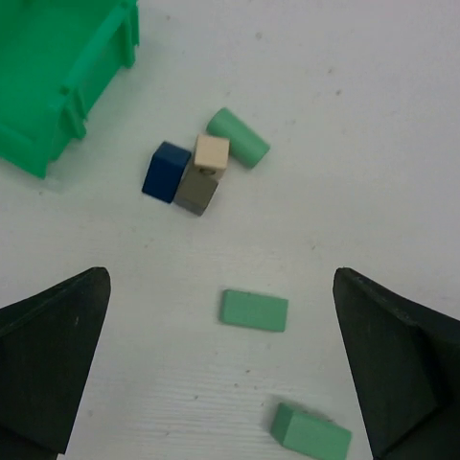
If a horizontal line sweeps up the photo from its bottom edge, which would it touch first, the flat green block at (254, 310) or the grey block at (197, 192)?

The flat green block

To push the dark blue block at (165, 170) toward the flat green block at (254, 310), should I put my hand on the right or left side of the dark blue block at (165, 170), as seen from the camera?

Left

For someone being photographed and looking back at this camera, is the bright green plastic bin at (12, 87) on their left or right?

Right

